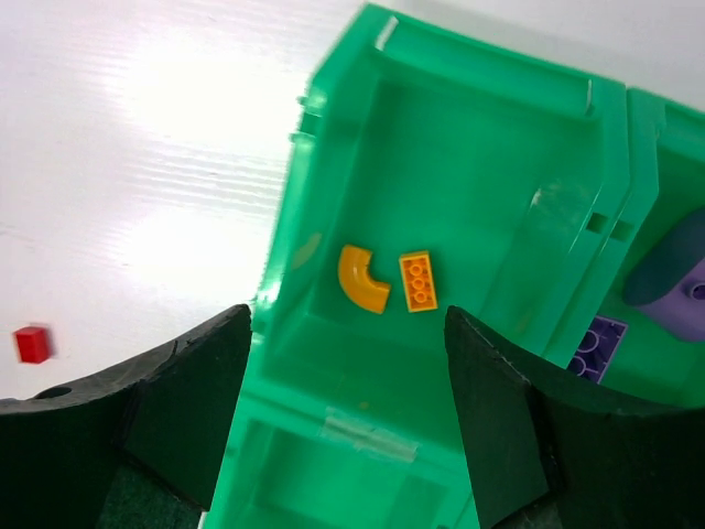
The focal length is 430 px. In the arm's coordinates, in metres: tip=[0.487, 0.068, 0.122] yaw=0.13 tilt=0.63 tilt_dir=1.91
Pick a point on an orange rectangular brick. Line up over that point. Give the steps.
Orange rectangular brick: pixel (418, 281)
Going straight down, the gripper lands at: (382, 247)
Offset right in the image: about 0.022 m
Offset up in the image: about -0.019 m
Image right, in the arm's axes = (cos(yaw), sin(yaw)) = (cos(0.13), sin(0.13)) = (0.992, 0.130)
Image up, in the arm's axes = (-sin(yaw), cos(yaw)) = (-0.130, 0.992)
Move = offset right * image right + offset up * image up = 0.022 * (0.992, 0.130) + (-0.019) * (-0.130, 0.992) = (0.024, -0.016) m
New position = tip + move = (0.487, 0.068) + (0.024, -0.016) = (0.511, 0.052) m
Distance to move = sqrt(0.024^2 + (-0.016)^2) = 0.029 m
Lined up before the move (within 0.02 m)? 0.029 >= 0.02, so no
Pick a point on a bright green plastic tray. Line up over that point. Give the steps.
Bright green plastic tray: pixel (485, 143)
Going straight down, the gripper lands at: (382, 247)
Offset right in the image: about 0.054 m
Offset up in the image: about 0.057 m
Image right, in the arm's axes = (cos(yaw), sin(yaw)) = (cos(0.13), sin(0.13)) = (0.992, 0.130)
Image up, in the arm's axes = (-sin(yaw), cos(yaw)) = (-0.130, 0.992)
Move = offset right * image right + offset up * image up = 0.054 * (0.992, 0.130) + 0.057 * (-0.130, 0.992) = (0.046, 0.064) m
New position = tip + move = (0.487, 0.068) + (0.046, 0.064) = (0.533, 0.132) m
Distance to move = sqrt(0.046^2 + 0.064^2) = 0.079 m
Lined up before the move (within 0.02 m)? 0.079 >= 0.02, so no
